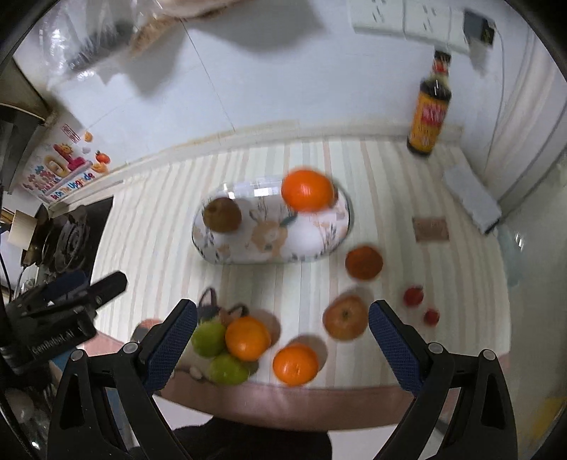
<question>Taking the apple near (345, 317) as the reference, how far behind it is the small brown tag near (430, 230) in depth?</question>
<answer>3 inches</answer>
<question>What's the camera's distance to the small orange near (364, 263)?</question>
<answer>11 inches</answer>
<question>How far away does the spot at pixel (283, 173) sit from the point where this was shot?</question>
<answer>17 inches</answer>
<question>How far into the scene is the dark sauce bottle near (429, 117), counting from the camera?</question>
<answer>11 inches</answer>
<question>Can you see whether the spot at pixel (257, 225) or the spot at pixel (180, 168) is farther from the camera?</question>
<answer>the spot at pixel (180, 168)</answer>
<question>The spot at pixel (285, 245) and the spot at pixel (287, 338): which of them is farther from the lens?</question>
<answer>the spot at pixel (285, 245)</answer>
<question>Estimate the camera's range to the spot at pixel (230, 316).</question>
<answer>13 inches</answer>
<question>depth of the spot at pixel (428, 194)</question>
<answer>14 inches</answer>
